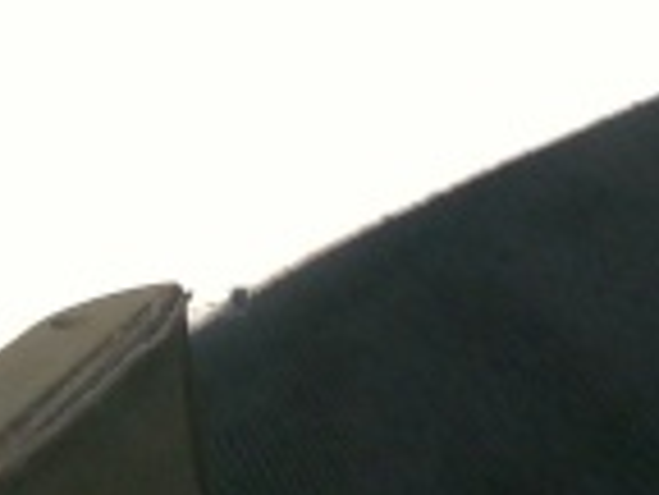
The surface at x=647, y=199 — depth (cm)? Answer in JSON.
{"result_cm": 18.0}
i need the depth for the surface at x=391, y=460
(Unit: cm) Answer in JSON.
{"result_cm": 15.4}
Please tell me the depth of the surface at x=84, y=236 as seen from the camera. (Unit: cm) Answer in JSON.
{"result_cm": 19.2}
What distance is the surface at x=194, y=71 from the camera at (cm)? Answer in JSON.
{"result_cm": 21.6}
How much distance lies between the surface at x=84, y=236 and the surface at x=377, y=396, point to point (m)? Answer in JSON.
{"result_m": 0.064}
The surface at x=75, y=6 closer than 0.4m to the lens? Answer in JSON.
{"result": true}
